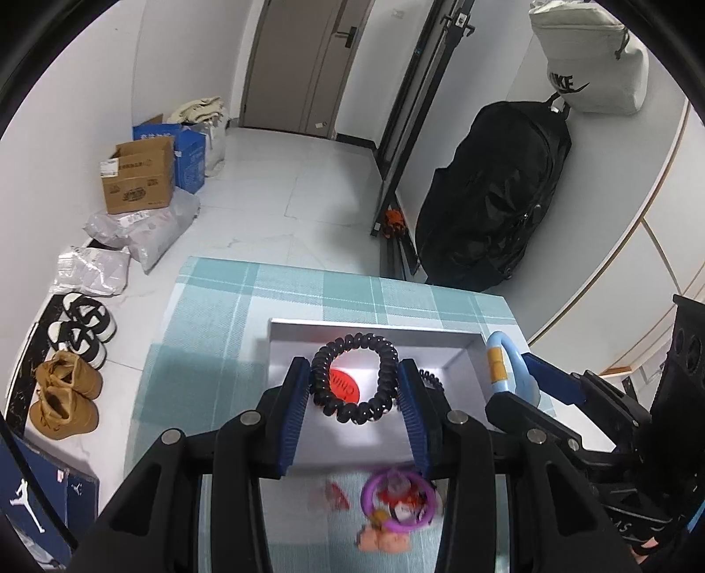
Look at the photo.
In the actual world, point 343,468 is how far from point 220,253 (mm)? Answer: 892 mm
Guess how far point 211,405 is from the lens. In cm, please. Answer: 17.7 cm
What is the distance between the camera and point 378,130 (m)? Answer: 1.980 m
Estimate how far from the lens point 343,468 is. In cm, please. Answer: 13.6 cm
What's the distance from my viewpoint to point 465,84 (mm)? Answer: 707 mm
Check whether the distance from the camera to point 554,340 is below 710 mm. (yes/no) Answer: yes
